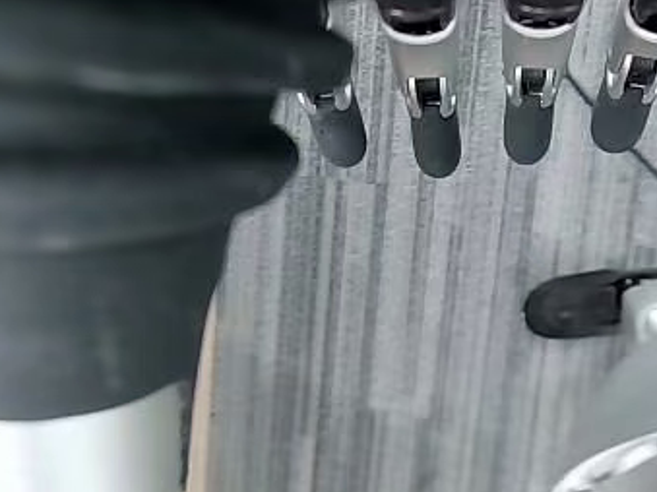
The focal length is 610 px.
Input: 5 cm: is the spot at <322, 59> farther than that from the camera? Yes or no?
Output: Yes
Input: How far away from the viewer does the spot at <249, 403> sit?
Output: The depth is 73.5 cm.
Input: Could you estimate how far the spot at <500, 308> is from the camera?
Output: 61.9 cm, roughly.
Input: Along the viewing direction, how far away is the spot at <502, 235>?
Output: Its depth is about 61.5 cm.
Input: I'm wondering how far the spot at <568, 268> is from the spot at <249, 403>.
Output: Just about 40.0 cm.
Input: What's the range from the camera to the spot at <568, 268>?
Output: Roughly 59.1 cm.
Input: Give me the depth of the spot at <576, 153>.
Output: It's roughly 58.4 cm from the lens.
